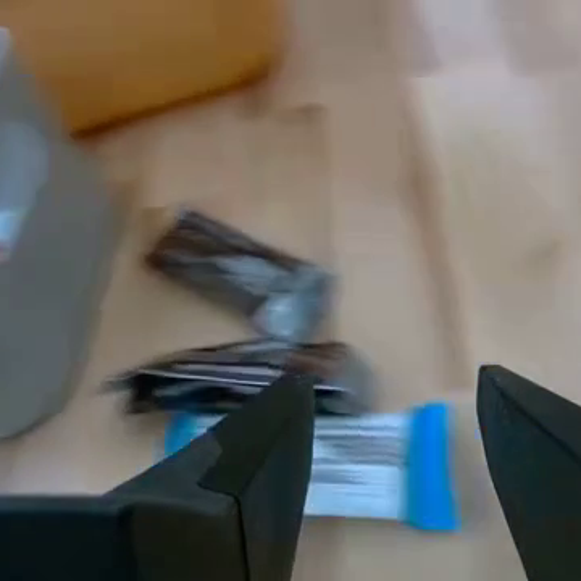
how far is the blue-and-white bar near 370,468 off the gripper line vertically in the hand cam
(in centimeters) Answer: Target offset 3.8cm down.
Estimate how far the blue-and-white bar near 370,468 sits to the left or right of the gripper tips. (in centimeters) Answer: Just about 0.5cm left.
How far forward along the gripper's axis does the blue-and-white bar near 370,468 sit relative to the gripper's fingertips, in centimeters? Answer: 2.1cm ahead.
